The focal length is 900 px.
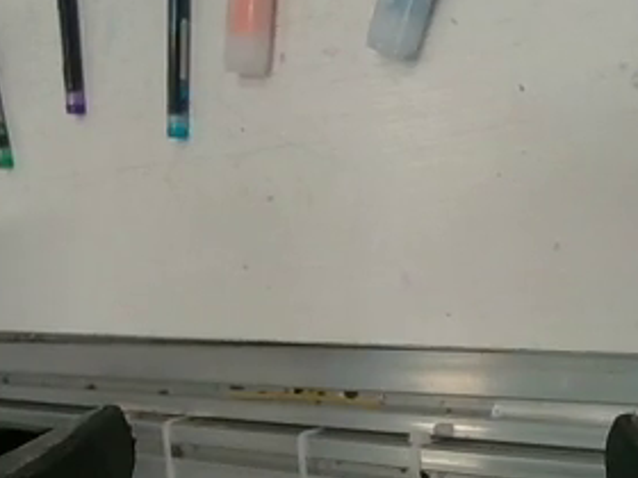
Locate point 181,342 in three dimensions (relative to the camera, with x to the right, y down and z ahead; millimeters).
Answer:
(-75, 58, 495)

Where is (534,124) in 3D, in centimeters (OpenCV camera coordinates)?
(8.4, -4.4, 34.7)

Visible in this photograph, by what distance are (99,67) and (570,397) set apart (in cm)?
33.3

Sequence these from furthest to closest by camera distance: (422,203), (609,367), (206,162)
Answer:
(206,162), (422,203), (609,367)

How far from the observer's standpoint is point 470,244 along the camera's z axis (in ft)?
1.201

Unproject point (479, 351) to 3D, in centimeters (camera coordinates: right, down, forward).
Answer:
(6.7, 4.7, 36.6)

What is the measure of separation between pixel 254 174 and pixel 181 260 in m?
0.071

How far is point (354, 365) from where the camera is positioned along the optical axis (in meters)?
0.413

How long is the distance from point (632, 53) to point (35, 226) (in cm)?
39.2

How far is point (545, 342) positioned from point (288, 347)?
143mm

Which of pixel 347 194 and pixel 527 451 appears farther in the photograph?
pixel 347 194

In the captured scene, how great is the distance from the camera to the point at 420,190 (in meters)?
0.383

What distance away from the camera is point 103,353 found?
0.544m

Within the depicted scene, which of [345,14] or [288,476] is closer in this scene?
[345,14]

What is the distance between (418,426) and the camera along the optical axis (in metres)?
0.390

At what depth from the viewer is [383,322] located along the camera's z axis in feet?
1.299

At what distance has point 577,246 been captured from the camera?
33.4cm

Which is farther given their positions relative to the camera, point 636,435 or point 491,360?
point 491,360

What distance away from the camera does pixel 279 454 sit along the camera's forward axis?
0.446 metres

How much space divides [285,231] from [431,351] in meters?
0.098

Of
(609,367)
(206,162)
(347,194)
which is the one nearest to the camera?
(609,367)

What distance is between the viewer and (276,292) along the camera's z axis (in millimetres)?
440

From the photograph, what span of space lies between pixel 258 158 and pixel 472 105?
0.124 m
